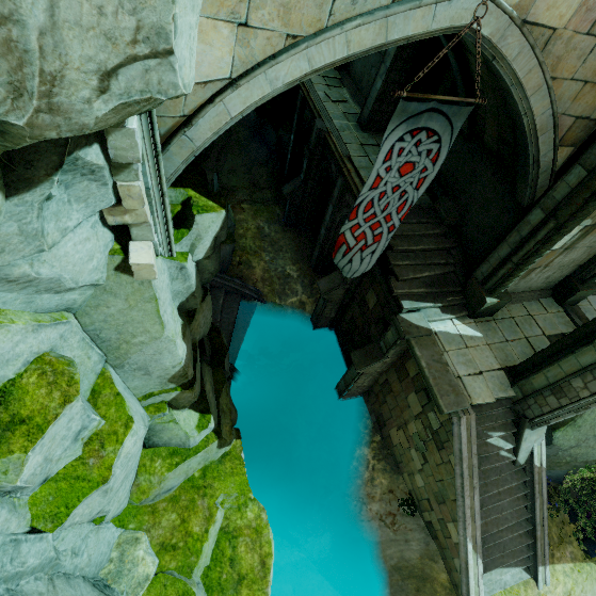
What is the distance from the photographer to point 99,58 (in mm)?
2442

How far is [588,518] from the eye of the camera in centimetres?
1072

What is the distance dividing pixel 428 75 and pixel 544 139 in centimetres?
701

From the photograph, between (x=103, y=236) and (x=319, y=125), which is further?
(x=319, y=125)

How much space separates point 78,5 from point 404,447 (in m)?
12.4

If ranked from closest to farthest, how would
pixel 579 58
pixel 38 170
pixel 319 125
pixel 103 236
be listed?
pixel 38 170
pixel 103 236
pixel 579 58
pixel 319 125

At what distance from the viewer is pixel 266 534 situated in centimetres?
861

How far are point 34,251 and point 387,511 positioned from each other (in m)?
12.3

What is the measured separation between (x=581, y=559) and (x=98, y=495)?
47.1 ft

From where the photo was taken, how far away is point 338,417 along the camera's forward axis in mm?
13652

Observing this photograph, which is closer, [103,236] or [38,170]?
[38,170]

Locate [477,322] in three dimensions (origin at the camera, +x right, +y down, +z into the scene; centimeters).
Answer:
(578, 81, 1080)

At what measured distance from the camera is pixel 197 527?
812 centimetres

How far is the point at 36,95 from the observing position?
98.7 inches

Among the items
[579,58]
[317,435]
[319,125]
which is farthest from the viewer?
[319,125]

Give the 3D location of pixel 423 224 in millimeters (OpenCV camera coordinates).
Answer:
(4269, -2471, 11496)

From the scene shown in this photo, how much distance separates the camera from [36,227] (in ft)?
13.5

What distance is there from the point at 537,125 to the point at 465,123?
13.7 ft

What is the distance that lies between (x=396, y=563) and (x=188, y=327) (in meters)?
9.91

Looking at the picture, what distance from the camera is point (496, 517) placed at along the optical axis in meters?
9.62

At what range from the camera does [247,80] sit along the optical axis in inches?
195

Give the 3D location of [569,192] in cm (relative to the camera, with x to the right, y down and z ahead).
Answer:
(626, -242, 773)

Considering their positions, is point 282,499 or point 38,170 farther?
point 282,499
